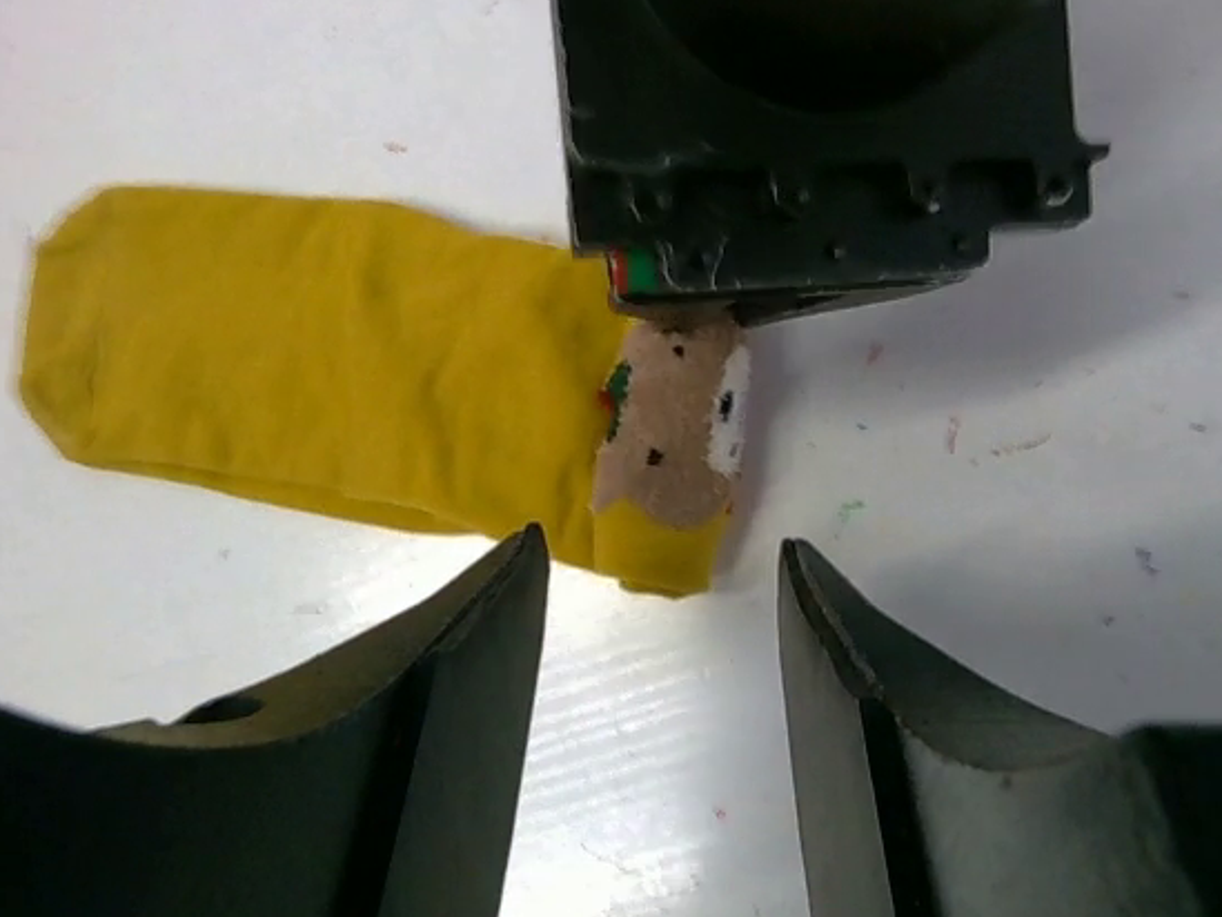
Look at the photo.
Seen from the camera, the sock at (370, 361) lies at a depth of 9.2 in.
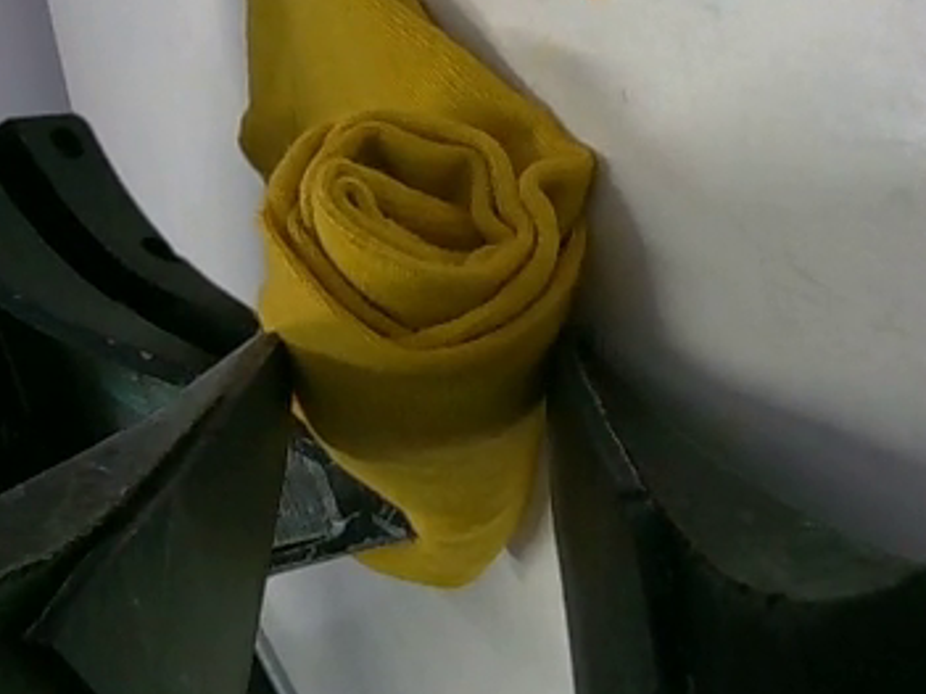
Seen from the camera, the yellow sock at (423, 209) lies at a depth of 5.3 in.
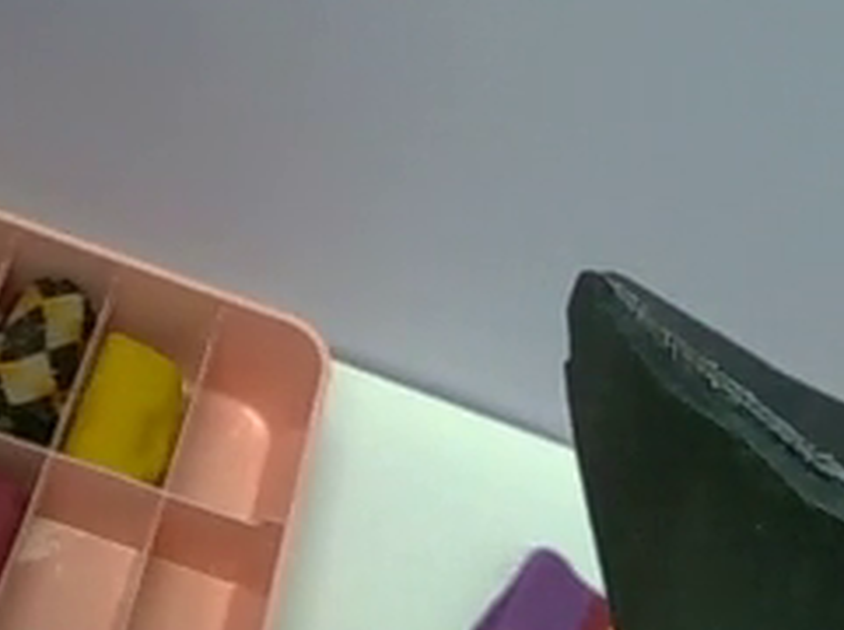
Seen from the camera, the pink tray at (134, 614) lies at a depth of 26.7 in.
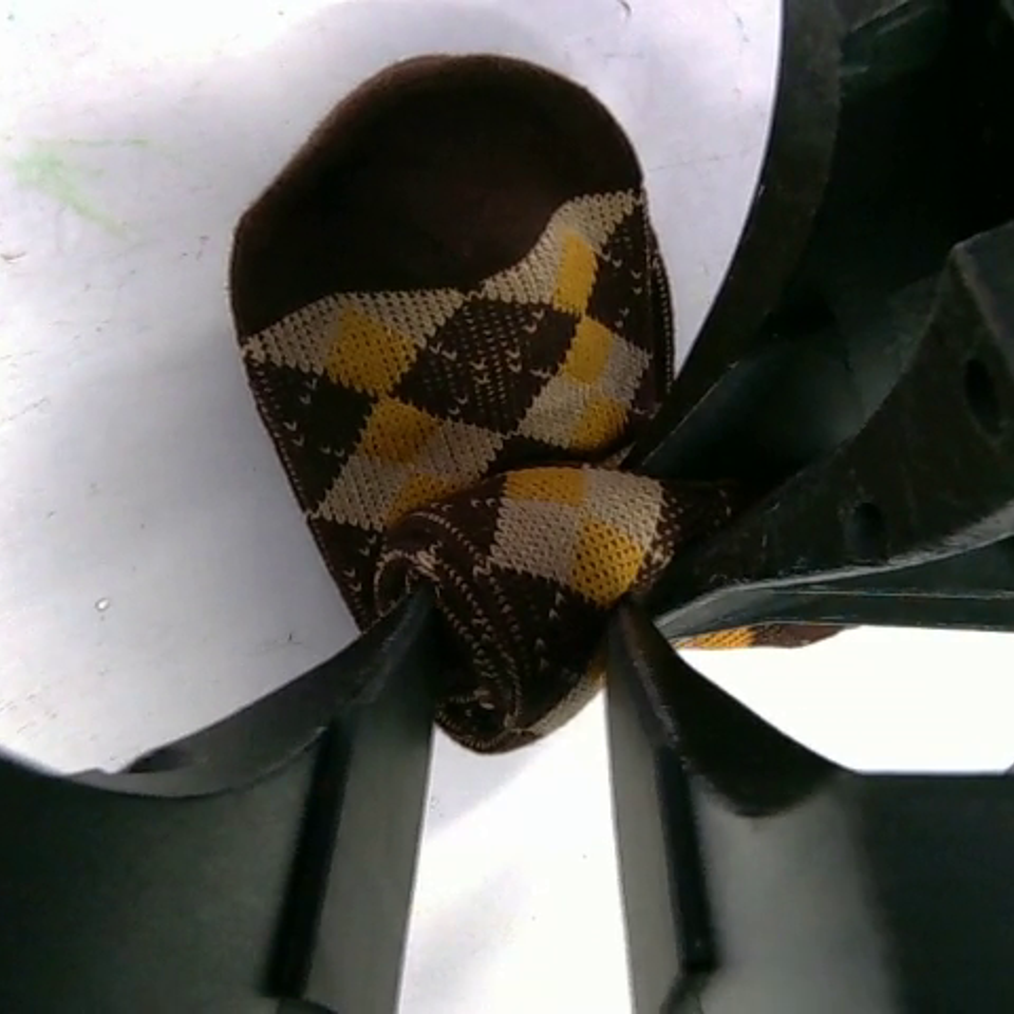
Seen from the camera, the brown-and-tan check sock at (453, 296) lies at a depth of 5.6 in.
